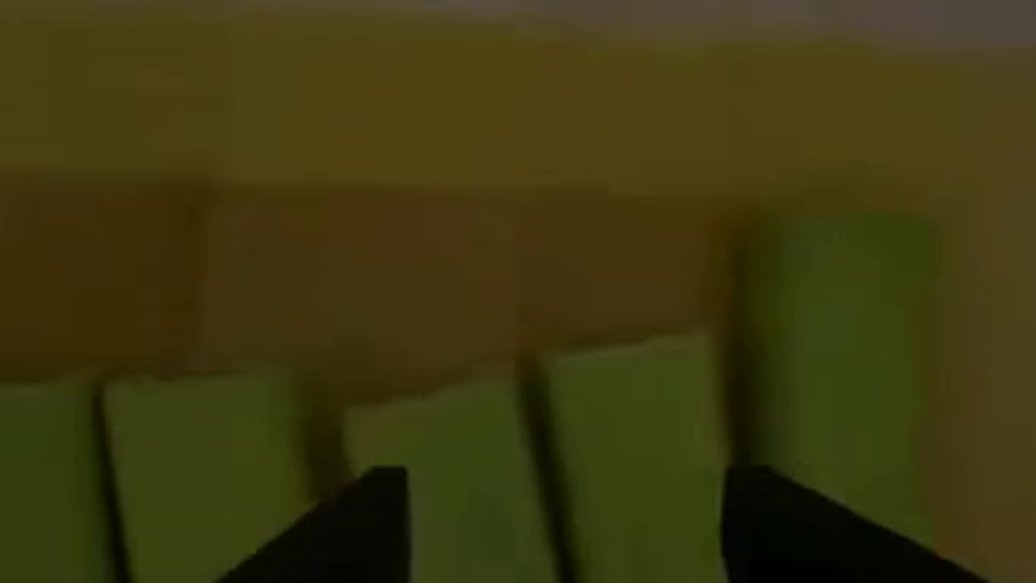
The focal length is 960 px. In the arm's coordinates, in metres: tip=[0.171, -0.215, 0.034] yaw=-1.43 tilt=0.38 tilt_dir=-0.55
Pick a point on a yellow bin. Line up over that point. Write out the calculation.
Yellow bin: pixel (407, 101)
Going straight down, the gripper lands at: (528, 487)
Error right in the image ≈ -0.011 m
Error up in the image ≈ 0.053 m
Image right, in the arm's axes = (cos(yaw), sin(yaw)) = (cos(-1.43), sin(-1.43)) = (0.140, -0.990)
Image up, in the arm's axes = (-sin(yaw), cos(yaw)) = (0.990, 0.140)
Move = error right * image right + error up * image up = -0.011 * (0.140, -0.990) + 0.053 * (0.990, 0.140) = (0.051, 0.018) m
Target = tip + move = (0.171, -0.215) + (0.051, 0.018) = (0.222, -0.197) m
Distance to move = sqrt(0.051^2 + 0.018^2) = 0.054 m
Lined up before the move (within 0.02 m)? 0.054 >= 0.02, so no
